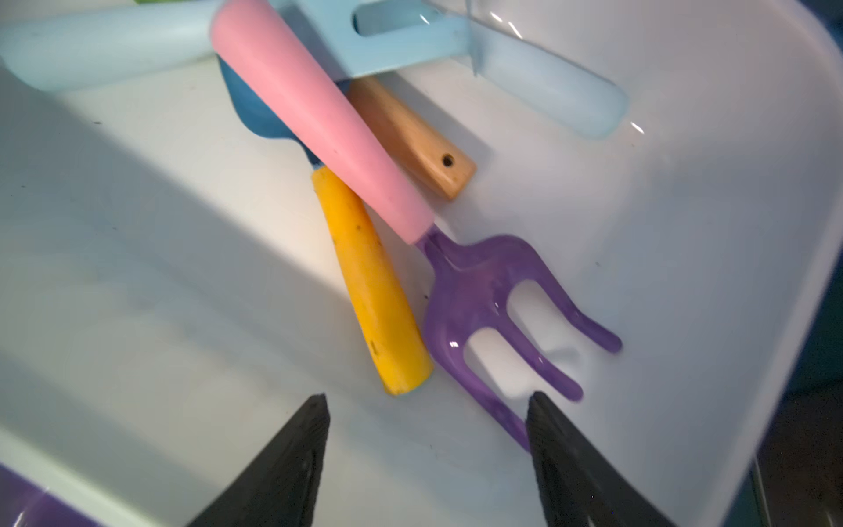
Which side edge, left or right, would the pink handle at pixel [253, 39] leave the frame through if it took the longest horizontal path out?
=> right
Pulled directly away from the camera, would the pink handle at pixel [253, 39] lead the way ahead of the purple fork at pixel [481, 271]?
=> no
Cutting a taut straight cable from the camera to each object, which object, the pink handle at pixel [253, 39] or the purple fork at pixel [481, 271], gets the longer cable?
=> the purple fork
If the purple fork at pixel [481, 271] were nudged slightly to the left in the image, would the gap between it and the pink handle at pixel [253, 39] in the photo shrink?
=> yes
